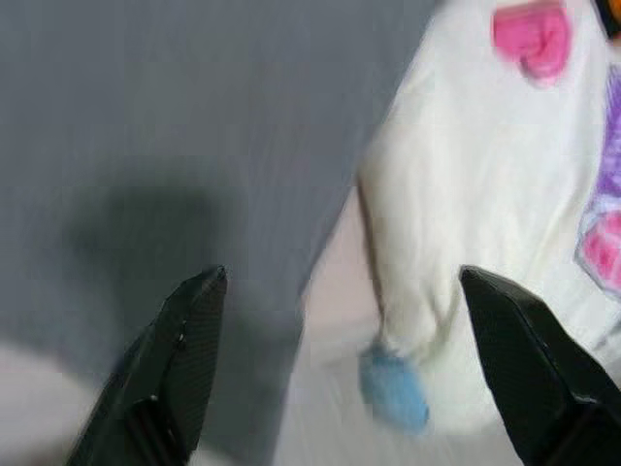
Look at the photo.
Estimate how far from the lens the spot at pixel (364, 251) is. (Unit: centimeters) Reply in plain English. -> The distance between the lens and the spot at pixel (364, 251) is 28.0 cm.
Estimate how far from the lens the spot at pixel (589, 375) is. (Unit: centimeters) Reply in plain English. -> The distance between the lens and the spot at pixel (589, 375) is 6.9 cm.
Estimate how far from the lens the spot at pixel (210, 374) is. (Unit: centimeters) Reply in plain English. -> The distance between the lens and the spot at pixel (210, 374) is 9.4 cm.
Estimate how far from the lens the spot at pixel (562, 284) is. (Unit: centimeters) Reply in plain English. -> The distance between the lens and the spot at pixel (562, 284) is 31.7 cm.
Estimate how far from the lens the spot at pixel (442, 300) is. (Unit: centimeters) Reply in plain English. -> The distance between the lens and the spot at pixel (442, 300) is 26.7 cm.
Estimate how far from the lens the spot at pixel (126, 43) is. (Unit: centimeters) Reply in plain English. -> The distance between the lens and the spot at pixel (126, 43) is 18.1 cm.
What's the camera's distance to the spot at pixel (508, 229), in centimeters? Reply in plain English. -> In camera coordinates, the spot at pixel (508, 229) has a depth of 29.0 cm.
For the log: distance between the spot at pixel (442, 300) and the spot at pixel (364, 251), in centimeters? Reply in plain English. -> The distance from the spot at pixel (442, 300) to the spot at pixel (364, 251) is 6.2 cm.
